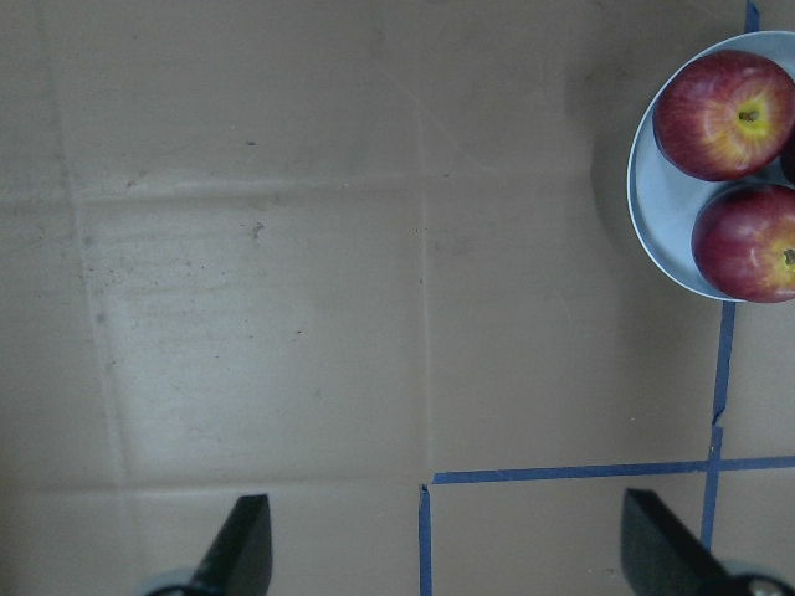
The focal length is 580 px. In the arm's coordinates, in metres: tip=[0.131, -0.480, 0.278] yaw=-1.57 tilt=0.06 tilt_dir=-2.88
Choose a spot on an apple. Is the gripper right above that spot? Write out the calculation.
Apple: at (724, 114)
Where the gripper would land: (413, 318)
Error right in the image ≈ 0.181 m
Error up in the image ≈ 0.131 m
Image right, in the arm's axes = (cos(yaw), sin(yaw)) = (cos(-1.57), sin(-1.57)) = (0.001, -1.000)
Image up, in the arm's axes = (-sin(yaw), cos(yaw)) = (1.000, 0.001)
Move = error right × image right + error up × image up = 0.181 × (0.001, -1.000) + 0.131 × (1.000, 0.001) = (0.131, -0.181) m
Target = tip + move = (0.131, -0.480) + (0.131, -0.181) = (0.262, -0.661) m
Distance to move = √(0.131² + (-0.181)²) = 0.223 m
Lined up (within 0.02 m)? 0.223 ≥ 0.02, so no
